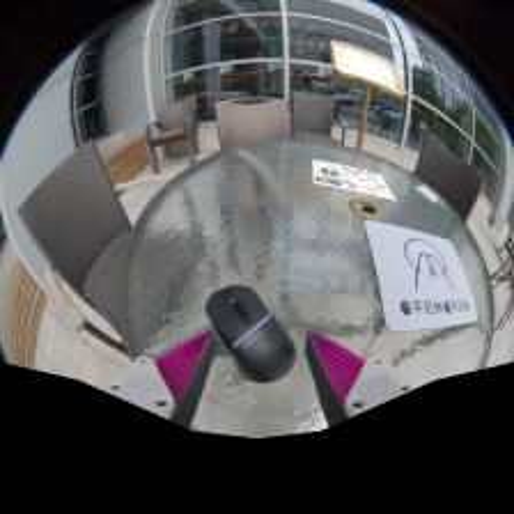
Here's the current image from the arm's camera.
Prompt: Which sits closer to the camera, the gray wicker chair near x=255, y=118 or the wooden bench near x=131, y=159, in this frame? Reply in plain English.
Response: Looks like the gray wicker chair.

